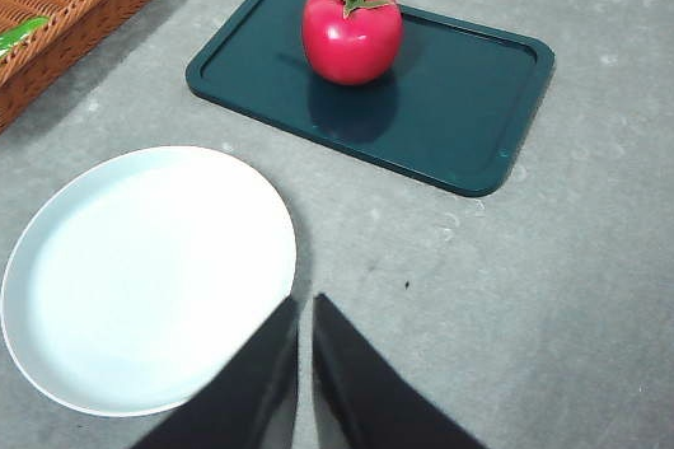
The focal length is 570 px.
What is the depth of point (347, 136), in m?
0.428
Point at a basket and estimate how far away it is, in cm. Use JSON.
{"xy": [12, 0], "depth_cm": 54.8}
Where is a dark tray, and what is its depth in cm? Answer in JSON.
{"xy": [469, 115], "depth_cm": 43.1}
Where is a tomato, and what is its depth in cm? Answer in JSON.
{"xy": [351, 33], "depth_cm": 40.5}
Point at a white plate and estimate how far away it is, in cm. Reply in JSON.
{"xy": [146, 274], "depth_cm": 37.3}
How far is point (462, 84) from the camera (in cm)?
45.0
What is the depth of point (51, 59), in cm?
46.5
